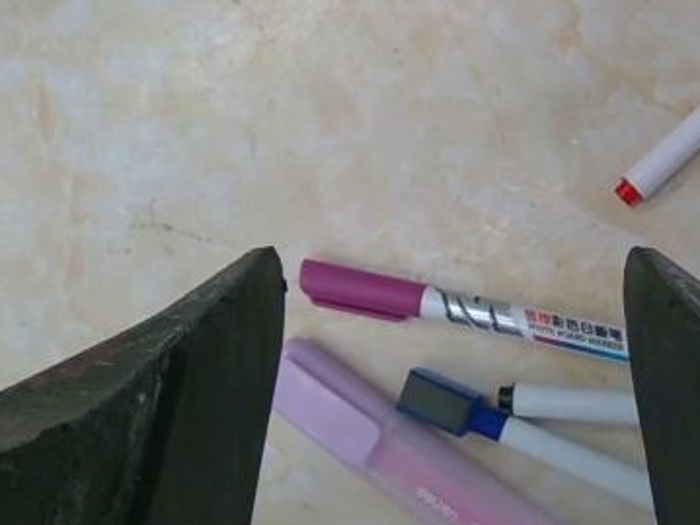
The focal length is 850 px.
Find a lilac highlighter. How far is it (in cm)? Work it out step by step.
Location: (404, 459)
Edges: (407, 508), (453, 447)
Span in the image = √((453 − 407)² + (508 − 447)²) = 76 px
Actual span ≈ 2.2 cm
Distance = focal length × actual span / span in the image = 850 × 2.2 / 76 = 24.6 cm
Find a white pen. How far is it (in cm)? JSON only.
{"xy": [650, 172], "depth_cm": 25.9}
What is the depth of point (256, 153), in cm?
29.4
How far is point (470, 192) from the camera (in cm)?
27.7
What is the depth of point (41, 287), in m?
0.30
